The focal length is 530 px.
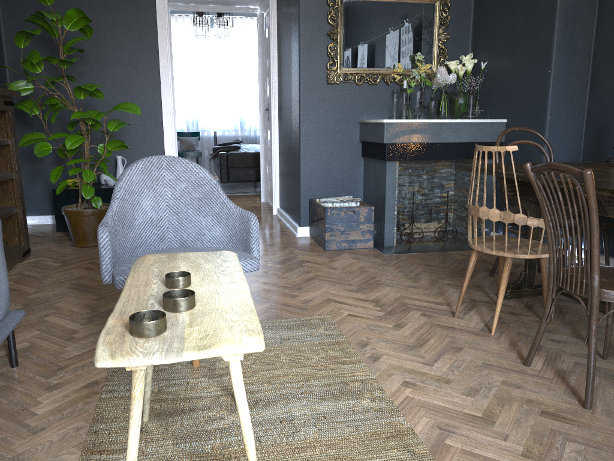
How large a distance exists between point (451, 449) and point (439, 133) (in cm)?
286

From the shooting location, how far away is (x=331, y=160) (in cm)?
449

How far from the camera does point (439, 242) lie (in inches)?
169

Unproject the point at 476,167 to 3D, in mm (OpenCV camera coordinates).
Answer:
(874, -369, 2733)

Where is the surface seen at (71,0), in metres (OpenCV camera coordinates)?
(-2.15, -2.16, 4.84)

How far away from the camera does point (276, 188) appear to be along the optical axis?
5556 millimetres

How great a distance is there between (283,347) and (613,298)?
1.27 metres

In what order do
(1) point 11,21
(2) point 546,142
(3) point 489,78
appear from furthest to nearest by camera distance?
(1) point 11,21 > (3) point 489,78 > (2) point 546,142

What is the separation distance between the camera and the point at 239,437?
1637 mm

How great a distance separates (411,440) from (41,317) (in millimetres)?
1974

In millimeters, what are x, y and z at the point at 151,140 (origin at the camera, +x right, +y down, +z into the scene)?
(-1531, -971, 5230)

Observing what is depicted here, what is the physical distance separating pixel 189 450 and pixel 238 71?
8.83 meters

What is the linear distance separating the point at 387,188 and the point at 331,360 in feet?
7.06

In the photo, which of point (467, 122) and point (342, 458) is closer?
point (342, 458)

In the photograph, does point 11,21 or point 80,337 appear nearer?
point 80,337

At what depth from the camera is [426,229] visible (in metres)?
4.42

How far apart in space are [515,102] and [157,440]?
3486mm

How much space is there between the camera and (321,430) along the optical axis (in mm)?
1676

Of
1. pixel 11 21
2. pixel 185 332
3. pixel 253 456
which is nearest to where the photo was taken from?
pixel 185 332

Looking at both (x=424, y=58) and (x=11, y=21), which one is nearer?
(x=424, y=58)

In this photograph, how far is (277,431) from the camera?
1.67 m

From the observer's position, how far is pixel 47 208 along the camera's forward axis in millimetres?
5161

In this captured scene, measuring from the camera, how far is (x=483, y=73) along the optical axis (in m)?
4.37
